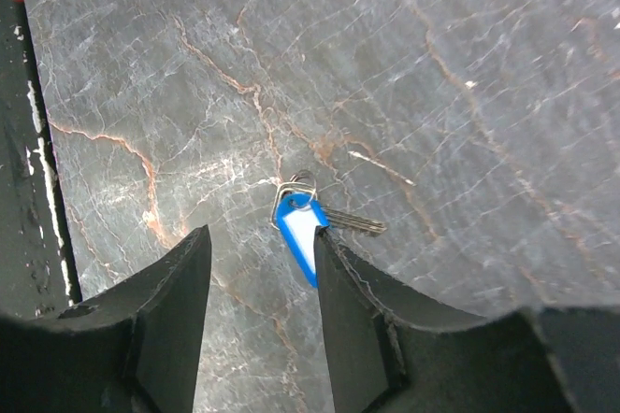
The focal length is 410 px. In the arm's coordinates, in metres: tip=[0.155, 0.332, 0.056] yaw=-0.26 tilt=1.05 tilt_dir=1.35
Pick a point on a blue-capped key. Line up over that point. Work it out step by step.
Blue-capped key: pixel (299, 217)
Where the gripper would land: (269, 240)
Gap right in the image ≈ 0.014 m
Gap up in the image ≈ 0.011 m
Image right, in the arm's axes = (cos(yaw), sin(yaw)) = (cos(-0.26), sin(-0.26)) = (0.966, -0.257)
Image up, in the arm's axes = (-sin(yaw), cos(yaw)) = (0.257, 0.966)
Move = gap right × image right + gap up × image up = 0.014 × (0.966, -0.257) + 0.011 × (0.257, 0.966) = (0.016, 0.007) m
Target = tip + move = (0.155, 0.332) + (0.016, 0.007) = (0.171, 0.339) m
Length of the move = √(0.016² + 0.007²) = 0.017 m
Lined up to begin with (within 0.02 m)? 0.017 < 0.02, so yes
